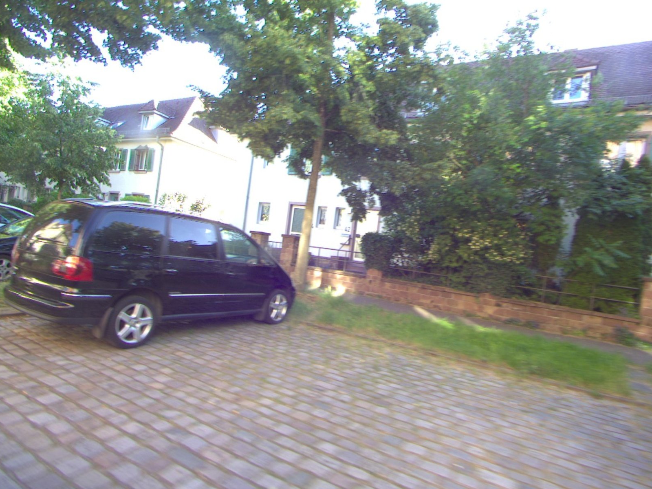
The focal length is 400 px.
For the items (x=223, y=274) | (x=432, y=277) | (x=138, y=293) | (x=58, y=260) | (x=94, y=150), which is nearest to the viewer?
(x=58, y=260)

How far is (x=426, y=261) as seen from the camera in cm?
1167

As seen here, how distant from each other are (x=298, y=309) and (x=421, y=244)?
22.4 feet

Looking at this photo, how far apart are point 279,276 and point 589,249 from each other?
6781 millimetres

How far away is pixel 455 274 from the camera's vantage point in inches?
478

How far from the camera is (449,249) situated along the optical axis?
36.1 ft

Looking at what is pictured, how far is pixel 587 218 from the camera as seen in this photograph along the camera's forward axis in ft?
33.1

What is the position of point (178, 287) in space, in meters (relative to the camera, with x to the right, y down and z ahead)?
(-1.97, 0.55, 5.31)

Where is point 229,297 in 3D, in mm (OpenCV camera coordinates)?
(-1483, 783, 6104)

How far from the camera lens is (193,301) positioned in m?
5.52

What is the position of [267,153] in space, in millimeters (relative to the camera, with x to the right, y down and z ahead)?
(-1066, -1578, 7292)

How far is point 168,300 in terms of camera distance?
16.9ft

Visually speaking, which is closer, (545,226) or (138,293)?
(138,293)

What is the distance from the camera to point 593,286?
9.82 meters

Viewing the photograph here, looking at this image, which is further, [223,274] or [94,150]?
[94,150]

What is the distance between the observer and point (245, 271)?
6407mm

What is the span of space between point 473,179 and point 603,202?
294 cm

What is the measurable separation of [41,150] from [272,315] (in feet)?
38.6

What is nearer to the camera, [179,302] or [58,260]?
[58,260]

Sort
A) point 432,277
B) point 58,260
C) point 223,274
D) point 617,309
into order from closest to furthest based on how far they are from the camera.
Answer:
point 58,260 < point 223,274 < point 617,309 < point 432,277

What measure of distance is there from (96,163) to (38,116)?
237 cm

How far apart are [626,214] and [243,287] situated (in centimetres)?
920

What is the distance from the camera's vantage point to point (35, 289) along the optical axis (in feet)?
14.6
